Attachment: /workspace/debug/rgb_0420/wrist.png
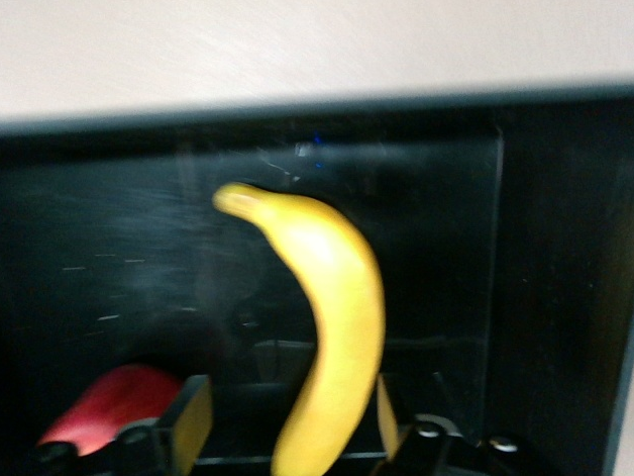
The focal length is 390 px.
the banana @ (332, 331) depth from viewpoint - 7.9 inches
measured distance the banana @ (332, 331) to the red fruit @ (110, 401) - 4.9 inches
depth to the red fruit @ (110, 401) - 8.2 inches
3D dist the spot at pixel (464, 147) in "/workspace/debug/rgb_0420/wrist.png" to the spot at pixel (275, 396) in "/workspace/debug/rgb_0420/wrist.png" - 7.6 inches
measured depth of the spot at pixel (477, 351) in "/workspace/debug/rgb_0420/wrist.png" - 9.6 inches
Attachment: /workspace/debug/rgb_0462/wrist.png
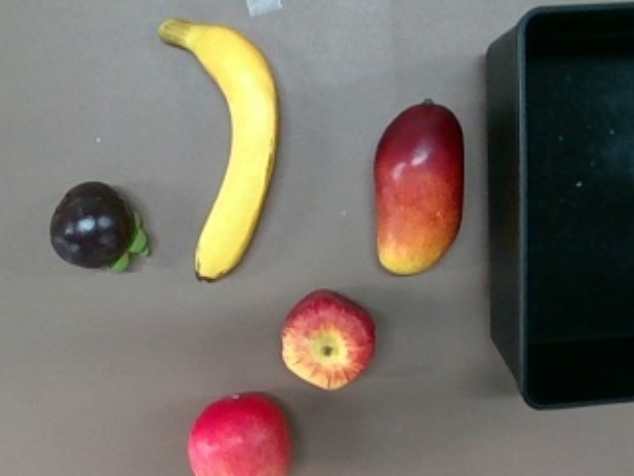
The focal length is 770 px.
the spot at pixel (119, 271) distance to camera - 23.4 inches
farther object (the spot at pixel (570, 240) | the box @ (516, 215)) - the spot at pixel (570, 240)
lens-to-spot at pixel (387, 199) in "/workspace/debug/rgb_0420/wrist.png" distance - 8.6 inches
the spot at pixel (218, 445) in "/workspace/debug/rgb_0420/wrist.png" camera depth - 10.7 inches
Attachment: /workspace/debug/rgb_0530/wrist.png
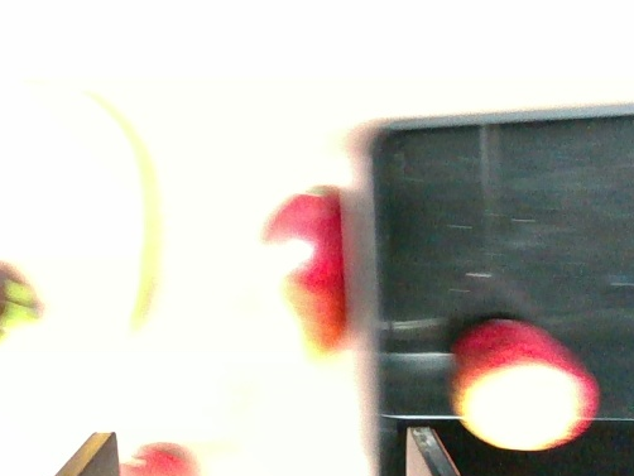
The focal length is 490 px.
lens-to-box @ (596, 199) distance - 11.7 inches
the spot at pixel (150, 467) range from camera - 14.4 inches
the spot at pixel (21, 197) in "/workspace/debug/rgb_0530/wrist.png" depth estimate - 12.8 inches
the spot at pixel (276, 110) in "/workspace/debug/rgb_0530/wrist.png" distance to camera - 11.5 inches
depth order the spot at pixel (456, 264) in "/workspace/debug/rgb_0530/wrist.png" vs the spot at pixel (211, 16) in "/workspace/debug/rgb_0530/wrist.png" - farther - the spot at pixel (456, 264) in "/workspace/debug/rgb_0530/wrist.png"
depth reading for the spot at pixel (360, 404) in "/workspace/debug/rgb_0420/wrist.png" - 8.5 inches
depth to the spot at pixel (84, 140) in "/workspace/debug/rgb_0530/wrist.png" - 12.1 inches
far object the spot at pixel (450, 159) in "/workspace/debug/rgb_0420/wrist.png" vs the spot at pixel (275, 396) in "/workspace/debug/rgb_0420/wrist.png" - the spot at pixel (275, 396) in "/workspace/debug/rgb_0420/wrist.png"
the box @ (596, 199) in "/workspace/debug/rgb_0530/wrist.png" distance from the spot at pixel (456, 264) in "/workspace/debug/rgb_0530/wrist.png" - 3.5 inches
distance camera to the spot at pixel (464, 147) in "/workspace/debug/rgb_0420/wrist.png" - 8.2 inches
